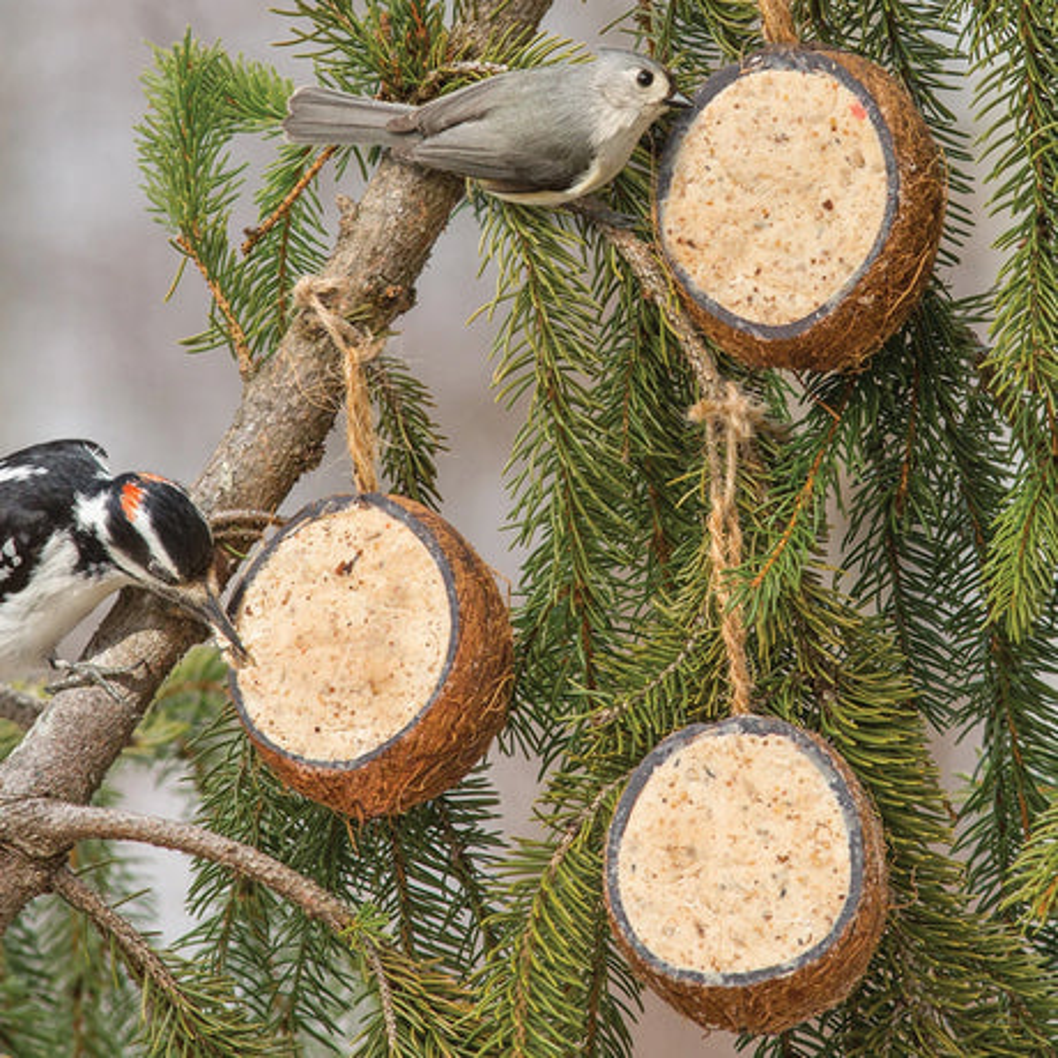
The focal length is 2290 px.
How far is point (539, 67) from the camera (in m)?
0.87
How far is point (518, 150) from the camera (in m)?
0.84
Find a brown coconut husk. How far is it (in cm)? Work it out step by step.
Location: (440, 707)
Edge pixels: (369, 817), (396, 497)
Size in pixels = sqrt((396 - 369)^2 + (817 - 497)^2) = 321 px
Real size ≈ 11.4 cm
Distance from the camera = focal length * real size / size in pixels = 2290 * 11.4 / 321 = 81.3 cm
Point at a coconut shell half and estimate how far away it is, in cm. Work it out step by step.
Location: (801, 208)
Edge pixels: (796, 369), (806, 47)
Size in pixels = sqrt((806 - 796)^2 + (369 - 47)^2) = 322 px
Real size ≈ 11.3 cm
Distance from the camera = focal length * real size / size in pixels = 2290 * 11.3 / 322 = 80.4 cm
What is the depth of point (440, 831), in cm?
92.6
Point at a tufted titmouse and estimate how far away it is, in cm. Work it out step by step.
Location: (509, 125)
Edge pixels: (288, 134), (684, 102)
Size in pixels = sqrt((684 - 288)^2 + (134 - 102)^2) = 397 px
Real size ≈ 14.9 cm
Distance from the camera = focal length * real size / size in pixels = 2290 * 14.9 / 397 = 85.9 cm
